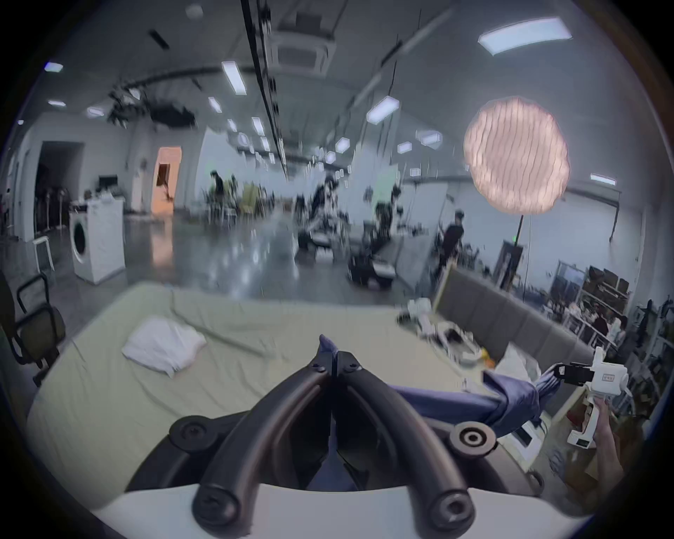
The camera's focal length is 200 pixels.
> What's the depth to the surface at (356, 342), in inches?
34.1
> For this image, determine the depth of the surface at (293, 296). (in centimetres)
218.9
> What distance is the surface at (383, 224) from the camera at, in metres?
2.846
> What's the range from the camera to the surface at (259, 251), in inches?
137.1
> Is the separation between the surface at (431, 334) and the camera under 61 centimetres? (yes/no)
no
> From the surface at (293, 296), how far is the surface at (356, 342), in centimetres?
144.5
